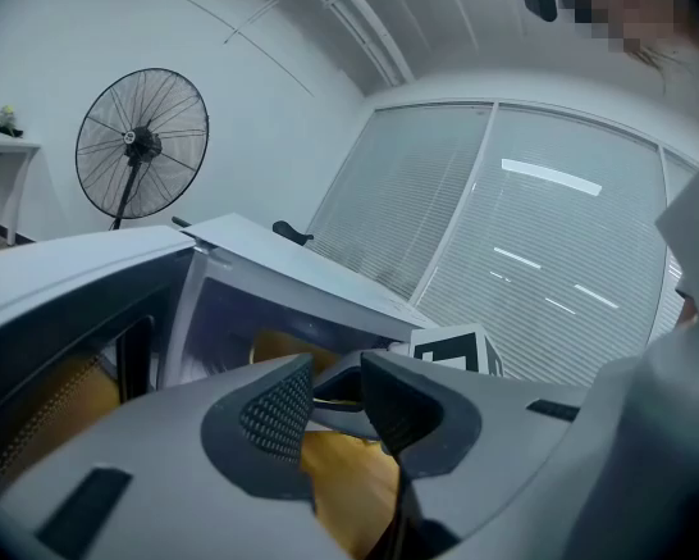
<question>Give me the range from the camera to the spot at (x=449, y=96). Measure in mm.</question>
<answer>Roughly 1005mm from the viewpoint.</answer>
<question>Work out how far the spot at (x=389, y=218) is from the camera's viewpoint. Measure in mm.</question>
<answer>Somewhere near 1144mm.</answer>
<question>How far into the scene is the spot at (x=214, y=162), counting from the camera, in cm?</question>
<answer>101.3cm, roughly.</answer>
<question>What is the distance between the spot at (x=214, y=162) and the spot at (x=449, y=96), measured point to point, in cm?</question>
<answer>~181.4cm</answer>
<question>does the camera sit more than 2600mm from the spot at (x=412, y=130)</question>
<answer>No</answer>
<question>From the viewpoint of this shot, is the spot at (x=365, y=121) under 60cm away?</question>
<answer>No</answer>
